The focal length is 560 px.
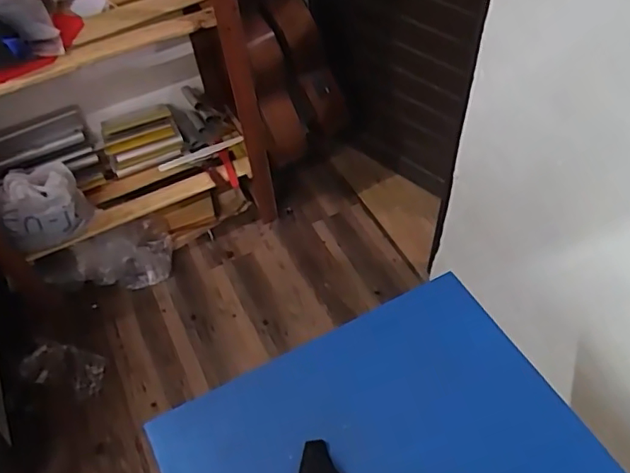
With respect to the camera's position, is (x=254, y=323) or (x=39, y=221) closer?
(x=39, y=221)

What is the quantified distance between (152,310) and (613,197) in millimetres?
1351

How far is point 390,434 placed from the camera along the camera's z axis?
0.75 m

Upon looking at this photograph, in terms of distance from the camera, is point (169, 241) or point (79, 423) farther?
point (169, 241)

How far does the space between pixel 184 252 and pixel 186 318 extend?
0.26 meters

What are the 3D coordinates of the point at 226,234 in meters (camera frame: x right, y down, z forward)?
(-0.307, -0.006, 1.945)

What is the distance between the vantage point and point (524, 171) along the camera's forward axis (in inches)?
46.28

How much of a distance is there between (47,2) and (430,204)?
4.342ft

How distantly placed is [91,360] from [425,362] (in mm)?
1182

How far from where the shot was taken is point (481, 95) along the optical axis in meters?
1.17

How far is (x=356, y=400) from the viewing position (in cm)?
76.2

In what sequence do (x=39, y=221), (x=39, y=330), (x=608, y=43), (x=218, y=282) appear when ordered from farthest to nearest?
(x=218, y=282), (x=39, y=330), (x=39, y=221), (x=608, y=43)

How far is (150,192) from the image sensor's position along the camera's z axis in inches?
65.54

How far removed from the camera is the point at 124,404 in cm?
157.5

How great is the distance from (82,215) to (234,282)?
1.688ft

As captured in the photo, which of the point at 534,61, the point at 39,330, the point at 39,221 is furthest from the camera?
the point at 39,330

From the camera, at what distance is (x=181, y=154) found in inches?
69.78

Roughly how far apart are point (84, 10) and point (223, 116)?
1.760ft

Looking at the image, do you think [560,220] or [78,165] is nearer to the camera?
[560,220]

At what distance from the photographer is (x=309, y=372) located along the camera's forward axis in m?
0.77

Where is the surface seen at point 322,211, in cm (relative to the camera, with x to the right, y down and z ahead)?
(2.5, -8.9, 198.5)

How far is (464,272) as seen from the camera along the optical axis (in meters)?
1.44

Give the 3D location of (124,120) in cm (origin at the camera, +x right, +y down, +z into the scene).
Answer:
(-58.0, -35.2, 169.0)
